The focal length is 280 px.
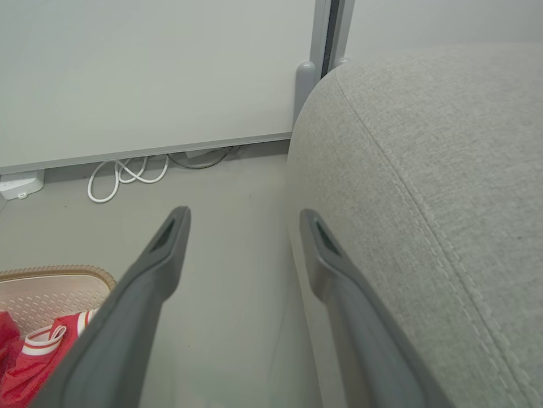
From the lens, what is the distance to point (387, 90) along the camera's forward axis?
9.69 inches

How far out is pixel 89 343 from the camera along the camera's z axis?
55 mm

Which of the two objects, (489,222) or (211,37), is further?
(211,37)

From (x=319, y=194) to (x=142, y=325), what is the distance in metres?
0.213

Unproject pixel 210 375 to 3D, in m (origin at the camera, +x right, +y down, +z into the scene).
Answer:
(-0.090, 0.250, 0.394)

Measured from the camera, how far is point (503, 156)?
0.550 ft

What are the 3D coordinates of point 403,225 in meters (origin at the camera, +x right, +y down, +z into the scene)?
(0.077, 0.013, 0.169)

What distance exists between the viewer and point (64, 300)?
35.3cm

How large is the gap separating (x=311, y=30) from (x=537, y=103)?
42.2 cm

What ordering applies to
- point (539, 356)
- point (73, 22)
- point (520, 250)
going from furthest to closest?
point (73, 22) → point (520, 250) → point (539, 356)

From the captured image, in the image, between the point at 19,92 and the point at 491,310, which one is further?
the point at 19,92

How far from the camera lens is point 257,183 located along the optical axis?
2.192ft

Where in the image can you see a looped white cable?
(125, 175)

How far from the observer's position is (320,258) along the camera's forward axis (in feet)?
0.276

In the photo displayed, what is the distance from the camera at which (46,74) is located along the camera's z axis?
46.3 cm

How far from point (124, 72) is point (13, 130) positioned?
28.4 cm

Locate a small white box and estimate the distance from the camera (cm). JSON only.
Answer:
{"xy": [21, 184], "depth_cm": 60.9}

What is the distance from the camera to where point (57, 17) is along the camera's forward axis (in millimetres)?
408

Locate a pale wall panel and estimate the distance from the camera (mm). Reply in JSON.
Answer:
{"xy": [85, 74], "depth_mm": 480}

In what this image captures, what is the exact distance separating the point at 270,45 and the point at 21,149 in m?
0.583
